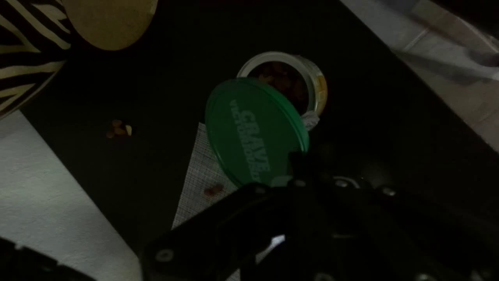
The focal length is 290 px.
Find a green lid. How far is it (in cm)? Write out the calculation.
Position in the image: (255, 127)
Endpoints: (230, 80), (279, 180)
Size in the image = √((279 − 230)² + (180 − 80)²) = 111 px
Real size ≈ 6.9 cm
Distance from the camera = focal length × real size / size in the image = 290 × 6.9 / 111 = 18.0 cm
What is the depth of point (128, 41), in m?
0.402
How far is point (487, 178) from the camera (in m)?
0.272
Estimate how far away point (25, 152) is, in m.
0.512
